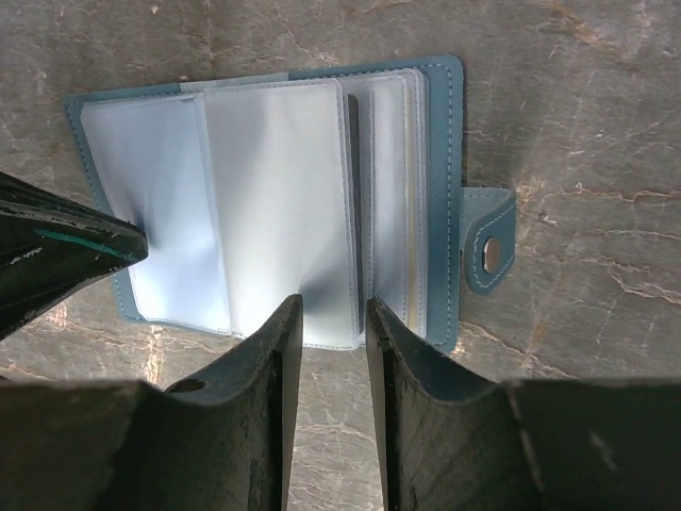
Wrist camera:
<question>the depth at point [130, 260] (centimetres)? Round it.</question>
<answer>around 17 centimetres</answer>
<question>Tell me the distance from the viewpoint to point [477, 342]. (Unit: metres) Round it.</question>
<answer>around 0.16 metres</answer>
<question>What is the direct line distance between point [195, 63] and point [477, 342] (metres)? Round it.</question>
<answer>around 0.15 metres</answer>
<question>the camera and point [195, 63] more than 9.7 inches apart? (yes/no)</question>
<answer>no</answer>
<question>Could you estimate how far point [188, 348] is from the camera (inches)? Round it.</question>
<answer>around 8 inches</answer>
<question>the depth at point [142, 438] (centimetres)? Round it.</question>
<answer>around 4 centimetres</answer>
